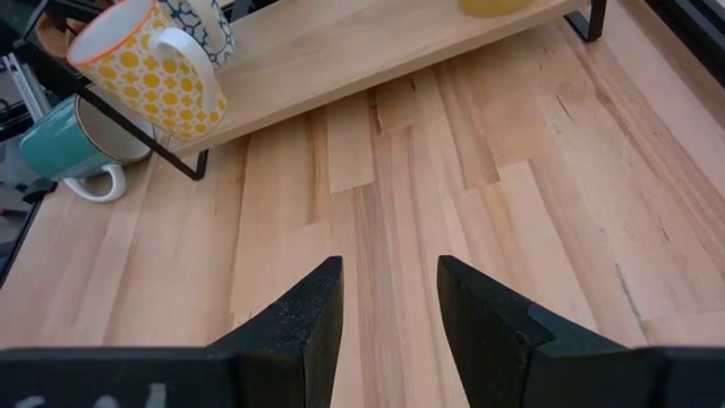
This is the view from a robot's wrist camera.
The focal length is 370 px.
**With +z pointing forward from the camera, does the white handle located at x=114, y=169 have the greater z coordinate compared with the yellow mug located at x=137, y=56?**
Yes

**With equal real widths, which would appear wider in the image: the white handle located at x=114, y=169 or the yellow mug located at x=137, y=56?**
The yellow mug

**Which way should the yellow mug located at x=137, y=56 slide to reach the farther side edge of the photo, right or left?**
Right

**Moving the yellow mug located at x=137, y=56 away from the photo's centre by pulling: which side is the puller on, left or right?**
Left

